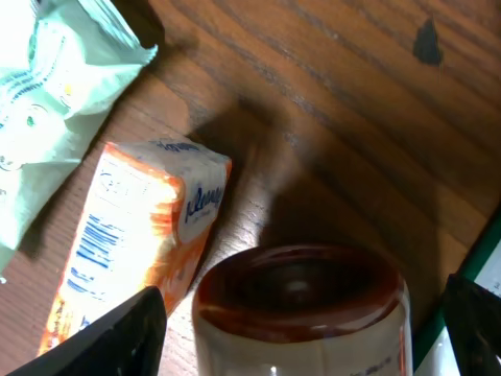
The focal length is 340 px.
Q: distance left right from fingers to the green package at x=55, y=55, in cm?
A: About 8 centimeters left, I think.
Q: Measured only along the gripper's pointing direction, how far away from the fingertips is the green package, in cm?
A: Close to 5 centimeters.
Q: How much up-down offset separates the green package from the TCP's approach line in the tool frame, in cm?
A: Nudge it 6 centimeters up.
